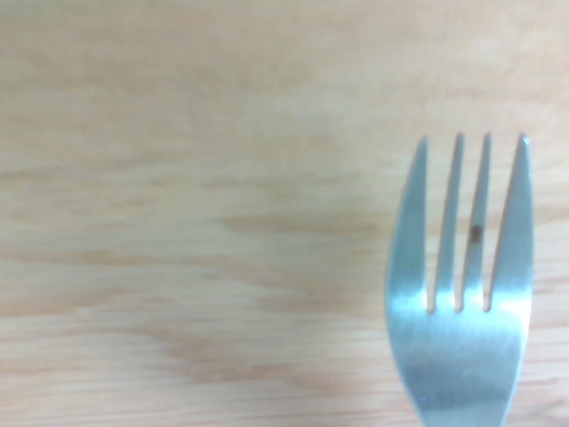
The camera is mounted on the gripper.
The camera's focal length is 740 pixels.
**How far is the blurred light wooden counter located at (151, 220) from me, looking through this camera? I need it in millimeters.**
173 millimeters.

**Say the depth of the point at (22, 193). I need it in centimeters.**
Its depth is about 17.1 centimeters.

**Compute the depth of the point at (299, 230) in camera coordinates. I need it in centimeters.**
Looks like 17.4 centimeters.

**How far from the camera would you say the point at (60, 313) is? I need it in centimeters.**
It's roughly 17.3 centimeters from the lens.

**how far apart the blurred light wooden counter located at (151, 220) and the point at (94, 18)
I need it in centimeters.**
Estimated: 4.7 centimeters.

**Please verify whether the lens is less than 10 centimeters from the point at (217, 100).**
No

